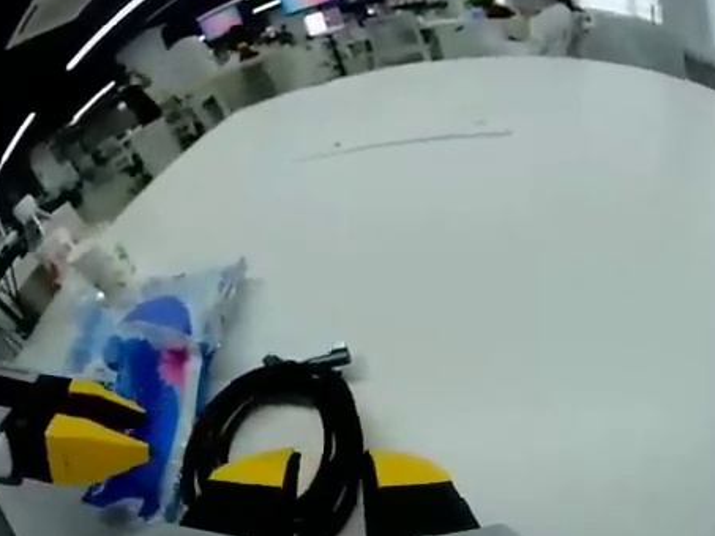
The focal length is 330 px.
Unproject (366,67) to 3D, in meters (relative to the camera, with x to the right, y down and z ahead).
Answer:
(0.150, -2.110, 3.043)

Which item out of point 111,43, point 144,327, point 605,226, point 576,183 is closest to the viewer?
point 144,327

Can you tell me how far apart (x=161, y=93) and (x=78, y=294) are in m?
3.662

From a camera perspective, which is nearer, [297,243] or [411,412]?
[411,412]

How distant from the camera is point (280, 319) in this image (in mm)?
237

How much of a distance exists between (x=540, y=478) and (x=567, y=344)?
7.9 cm

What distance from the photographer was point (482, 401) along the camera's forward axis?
0.156 metres

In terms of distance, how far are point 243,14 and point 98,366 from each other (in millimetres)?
3653

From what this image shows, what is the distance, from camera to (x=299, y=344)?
215mm

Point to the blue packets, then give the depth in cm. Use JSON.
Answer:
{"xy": [157, 357], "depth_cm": 20.2}

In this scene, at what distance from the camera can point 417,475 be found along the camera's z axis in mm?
78

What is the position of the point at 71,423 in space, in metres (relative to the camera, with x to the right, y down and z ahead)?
(-0.116, 0.062, 0.088)

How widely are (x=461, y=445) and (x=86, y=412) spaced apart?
19.5cm

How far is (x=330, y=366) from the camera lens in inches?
7.08

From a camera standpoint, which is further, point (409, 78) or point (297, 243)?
point (409, 78)

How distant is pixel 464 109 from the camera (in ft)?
1.495

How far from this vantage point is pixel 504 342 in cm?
17.7

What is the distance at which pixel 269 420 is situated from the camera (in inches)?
6.97

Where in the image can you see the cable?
(275, 437)
